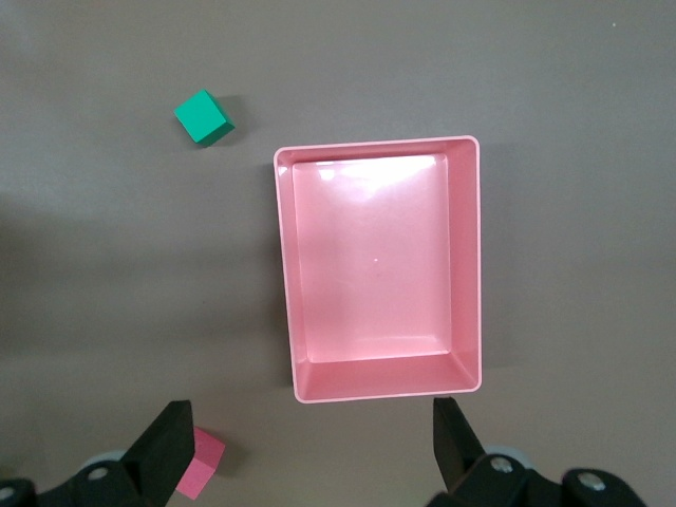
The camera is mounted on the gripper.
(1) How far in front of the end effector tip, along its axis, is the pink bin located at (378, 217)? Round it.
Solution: Close to 0.43 m.
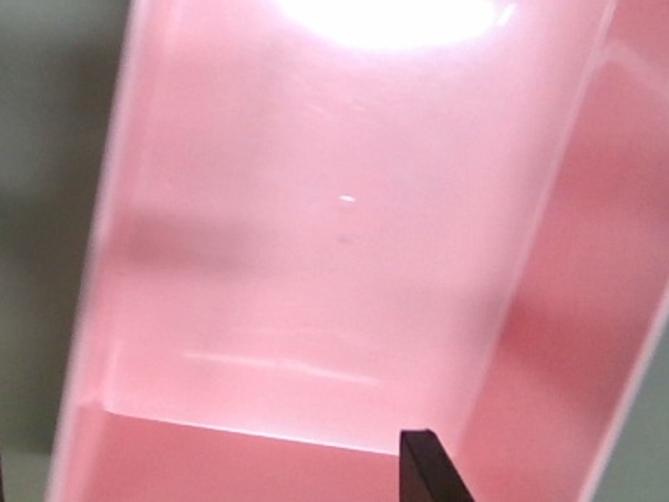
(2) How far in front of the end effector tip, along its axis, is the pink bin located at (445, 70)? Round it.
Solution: Close to 0.20 m.
